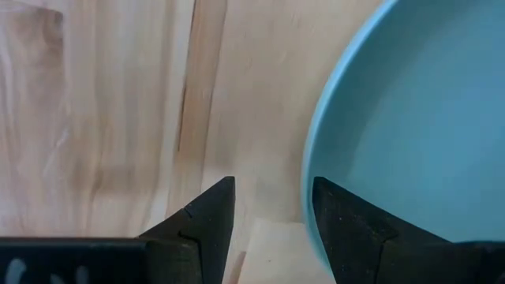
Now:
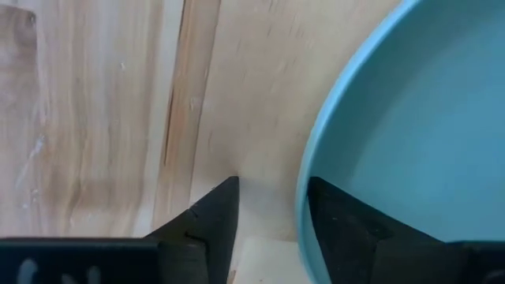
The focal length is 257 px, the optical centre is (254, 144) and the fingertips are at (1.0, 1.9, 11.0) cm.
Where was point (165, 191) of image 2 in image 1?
[179, 176]
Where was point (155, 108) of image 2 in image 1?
[170, 97]
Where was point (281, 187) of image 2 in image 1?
[287, 172]
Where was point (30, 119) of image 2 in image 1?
[57, 111]
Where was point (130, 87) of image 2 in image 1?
[147, 79]
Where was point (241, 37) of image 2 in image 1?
[246, 29]
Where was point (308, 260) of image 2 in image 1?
[315, 241]
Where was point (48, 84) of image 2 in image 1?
[73, 78]
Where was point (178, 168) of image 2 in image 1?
[191, 155]
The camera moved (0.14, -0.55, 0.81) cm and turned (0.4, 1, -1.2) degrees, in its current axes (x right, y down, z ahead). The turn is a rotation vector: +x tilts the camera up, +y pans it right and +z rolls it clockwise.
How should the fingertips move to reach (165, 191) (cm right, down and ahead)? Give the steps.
In image 1: (179, 176)
Lens distortion: small
With the camera's turn undone = (179, 176) rotated by (-0.4, -1, 1.2) degrees = (173, 176)
Disparity in y = 176 - 191 = -15 px
Pixels from centre = 176 - 144 = 32 px
Depth = (focal length * move down - pixels from centre * move ahead) / disparity = (257 * (-0.55) - 32 * 0.81) / (-15) = (-141.35 - 25.92) / (-15) = -167.27 / (-15) = 11.2 cm
Right of the camera = (x - centre x) * depth / focal length = (165 - 254) * 11.2 / 257 = -3.9 cm
Down from the camera = (y - centre y) * depth / focal length = (191 - 144) * 11.2 / 257 = 2.0 cm
From the fingertips = (right, down, depth) - fingertips = (-3.9, 2.0, 11.2) - (1.0, 1.9, 11.0) = (-4.9, 0.1, 0.2) cm
Between the fingers? maybe
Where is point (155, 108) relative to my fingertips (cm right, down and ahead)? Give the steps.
In image 1: (170, 97)
Lens distortion: small
With the camera's turn undone = (170, 97) rotated by (-0.4, -1, 1.2) degrees = (166, 97)
Disparity in x = 166 - 155 = 11 px
Pixels from centre = 166 - 254 = -88 px
Depth = (focal length * move right - pixels from centre * move ahead) / disparity = (257 * 0.14 - (-88) * 0.81) / 11 = (35.98 - (-71.28)) / 11 = 107.26 / 11 = 9.8 cm
Right of the camera = (x - centre x) * depth / focal length = (155 - 254) * 9.8 / 257 = -3.8 cm
Down from the camera = (y - centre y) * depth / focal length = (108 - 144) * 9.8 / 257 = -1.4 cm
From the fingertips = (right, down, depth) - fingertips = (-3.8, -1.4, 9.8) - (1.0, 1.9, 11.0) = (-4.8, -3.3, -1.2) cm
Between the fingers? no
